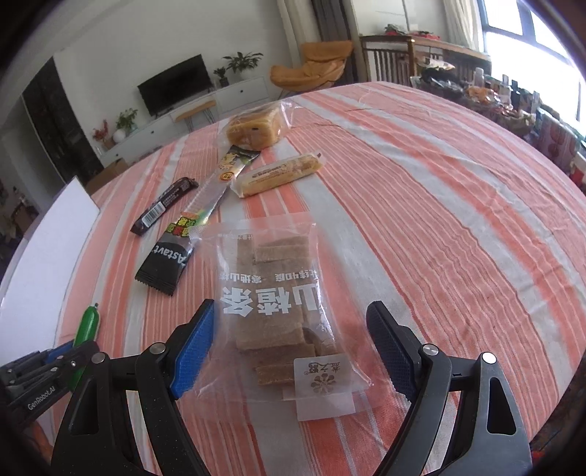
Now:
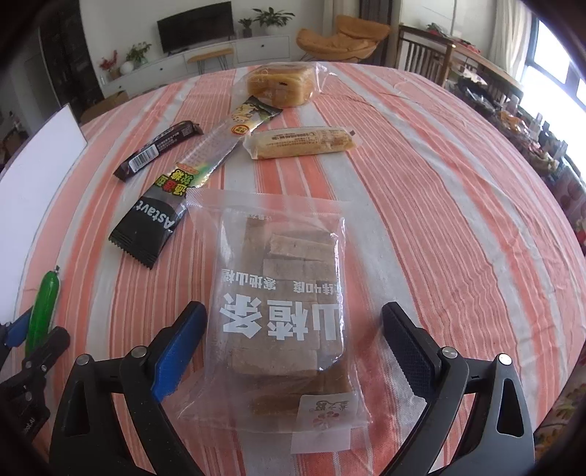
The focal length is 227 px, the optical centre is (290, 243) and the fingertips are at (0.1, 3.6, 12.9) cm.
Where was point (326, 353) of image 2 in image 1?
[310, 322]
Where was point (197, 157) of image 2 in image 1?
[196, 205]
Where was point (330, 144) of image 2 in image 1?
[301, 170]
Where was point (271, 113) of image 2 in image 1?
[251, 156]
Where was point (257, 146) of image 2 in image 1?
[242, 186]
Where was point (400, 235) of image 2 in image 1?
[369, 227]
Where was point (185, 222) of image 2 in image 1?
[195, 256]
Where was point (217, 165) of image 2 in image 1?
[213, 208]
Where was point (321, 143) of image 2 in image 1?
[292, 171]
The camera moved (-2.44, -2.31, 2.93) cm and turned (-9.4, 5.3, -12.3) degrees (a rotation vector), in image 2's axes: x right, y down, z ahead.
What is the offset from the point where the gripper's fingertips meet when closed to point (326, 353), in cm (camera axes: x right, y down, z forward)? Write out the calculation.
In image 1: (310, 322)
Lens distortion: too large to triangulate
Estimated depth ~ 8.8 cm
Right of the camera ~ 1.6 cm
Down from the camera ~ 4.7 cm
Offset = (right, down, depth) - fingertips = (1.6, 4.7, 8.8) - (0.1, 3.6, 12.9) = (1.5, 1.1, -4.1) cm
Would the fingertips close on that exact spot? maybe
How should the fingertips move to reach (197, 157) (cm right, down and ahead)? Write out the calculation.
In image 1: (196, 205)
Lens distortion: too large to triangulate
Estimated depth ~ 16.6 cm
Right of the camera ~ -7.6 cm
Down from the camera ~ -7.0 cm
Offset = (right, down, depth) - fingertips = (-7.6, -7.0, 16.6) - (0.1, 3.6, 12.9) = (-7.7, -10.6, 3.7) cm
Would the fingertips close on that exact spot? no
